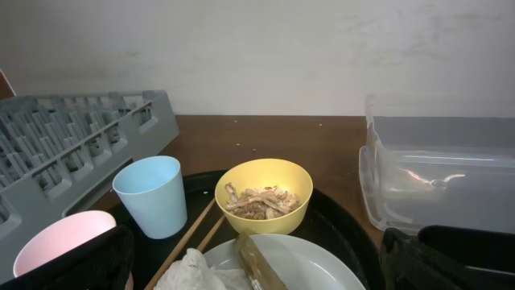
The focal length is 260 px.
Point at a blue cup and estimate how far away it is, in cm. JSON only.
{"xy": [147, 182], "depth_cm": 33.9}
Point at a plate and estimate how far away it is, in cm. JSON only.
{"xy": [310, 270], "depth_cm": 26.2}
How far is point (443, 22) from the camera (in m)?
0.47
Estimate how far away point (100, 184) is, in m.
0.40
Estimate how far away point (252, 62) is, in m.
0.60
